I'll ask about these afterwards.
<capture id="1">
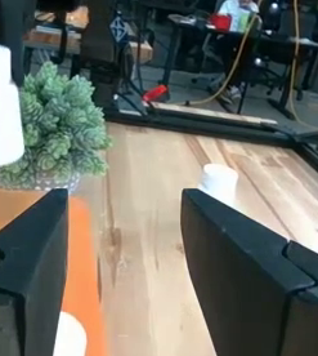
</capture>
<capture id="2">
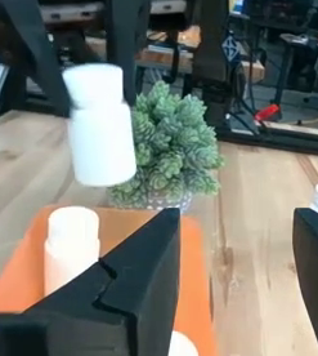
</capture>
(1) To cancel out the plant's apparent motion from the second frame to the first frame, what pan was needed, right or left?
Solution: Left.
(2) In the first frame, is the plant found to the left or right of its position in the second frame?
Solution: Left.
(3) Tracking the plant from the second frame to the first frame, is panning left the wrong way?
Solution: No.
